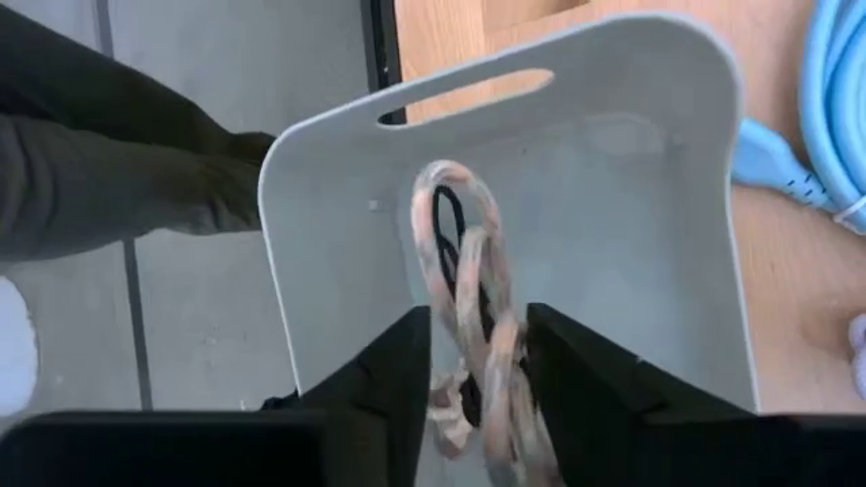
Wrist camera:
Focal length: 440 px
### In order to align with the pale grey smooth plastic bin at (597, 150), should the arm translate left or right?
Right

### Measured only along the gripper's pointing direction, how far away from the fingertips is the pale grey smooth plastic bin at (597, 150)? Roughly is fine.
About 4 inches

